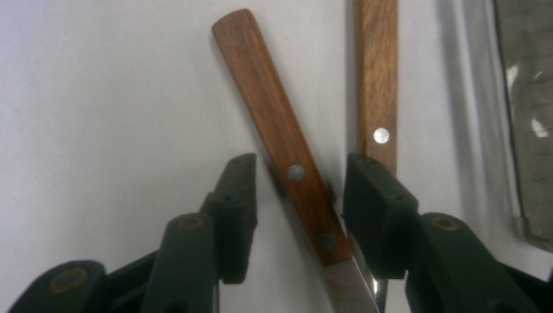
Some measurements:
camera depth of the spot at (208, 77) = 11 centimeters.
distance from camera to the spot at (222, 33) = 10 centimeters.
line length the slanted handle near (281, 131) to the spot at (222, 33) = 4 centimeters.
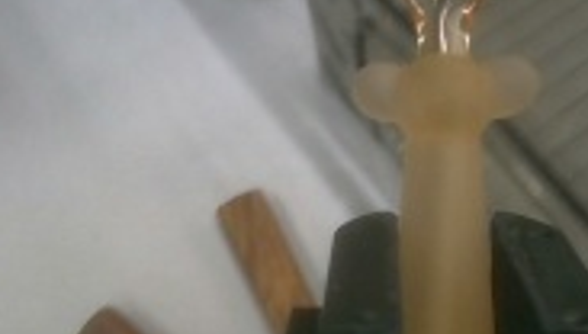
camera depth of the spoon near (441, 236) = 8 centimeters.
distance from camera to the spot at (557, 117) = 23 centimeters.
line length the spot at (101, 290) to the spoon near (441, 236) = 17 centimeters.
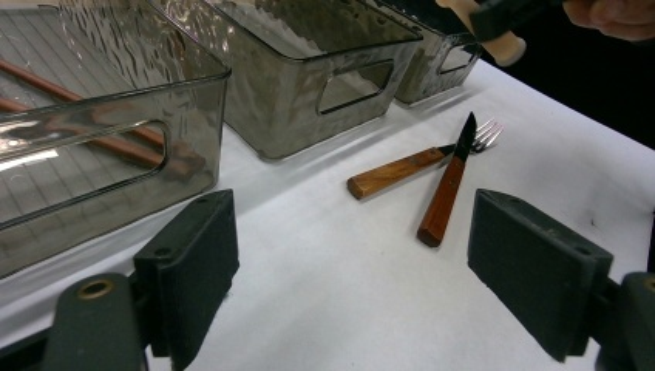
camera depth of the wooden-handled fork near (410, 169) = 25 centimeters.
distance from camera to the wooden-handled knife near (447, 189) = 25 centimeters.
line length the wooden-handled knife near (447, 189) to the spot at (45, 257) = 24 centimeters.
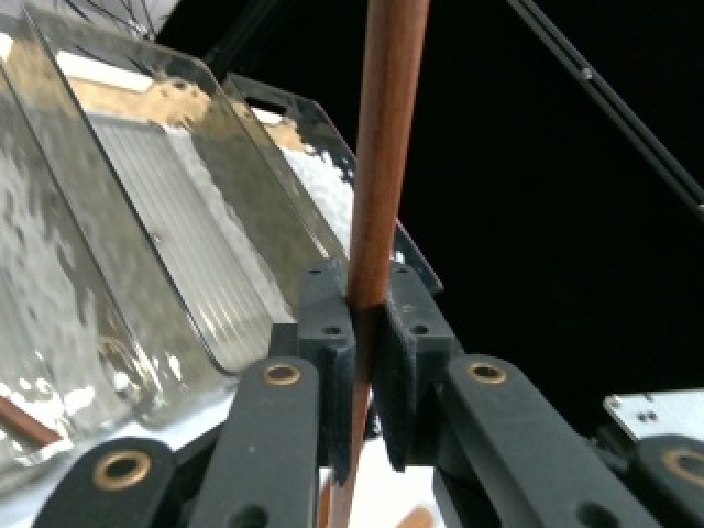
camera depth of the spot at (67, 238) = 21 centimeters.
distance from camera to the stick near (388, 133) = 7 centimeters.
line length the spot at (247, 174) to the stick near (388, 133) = 34 centimeters.
